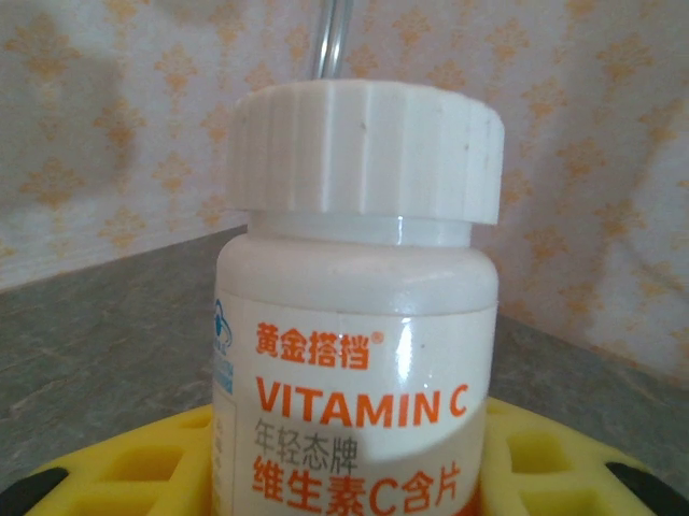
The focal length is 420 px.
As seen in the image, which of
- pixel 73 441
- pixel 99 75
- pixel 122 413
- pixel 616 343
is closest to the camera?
pixel 73 441

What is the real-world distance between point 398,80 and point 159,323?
493mm

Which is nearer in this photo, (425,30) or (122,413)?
(122,413)

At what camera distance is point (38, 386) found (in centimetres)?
31.3

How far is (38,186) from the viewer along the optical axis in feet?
1.34

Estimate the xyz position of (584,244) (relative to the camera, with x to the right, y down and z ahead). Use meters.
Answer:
(0.336, -0.020, 0.578)

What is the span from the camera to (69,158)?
423mm

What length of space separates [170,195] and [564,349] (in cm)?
54.2

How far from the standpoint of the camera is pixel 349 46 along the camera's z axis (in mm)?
676

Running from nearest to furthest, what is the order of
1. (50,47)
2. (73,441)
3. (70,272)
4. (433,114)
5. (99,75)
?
(433,114), (73,441), (50,47), (99,75), (70,272)

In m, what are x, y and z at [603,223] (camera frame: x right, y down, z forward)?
(0.351, -0.048, 0.558)

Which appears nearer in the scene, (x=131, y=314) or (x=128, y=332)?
(x=128, y=332)

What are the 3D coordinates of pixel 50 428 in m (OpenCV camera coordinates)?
(-0.196, 0.115, 0.284)

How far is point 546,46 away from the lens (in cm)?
53.8

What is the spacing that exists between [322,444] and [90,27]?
18.99 inches

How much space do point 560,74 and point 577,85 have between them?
0.03 meters

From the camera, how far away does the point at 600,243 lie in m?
0.57

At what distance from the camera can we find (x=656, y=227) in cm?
52.9

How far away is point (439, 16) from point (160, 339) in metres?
0.56

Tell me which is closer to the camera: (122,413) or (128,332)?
(122,413)

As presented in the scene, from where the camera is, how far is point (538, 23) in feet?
1.75

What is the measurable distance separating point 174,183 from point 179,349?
254mm

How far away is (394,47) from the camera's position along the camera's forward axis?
25.18 inches
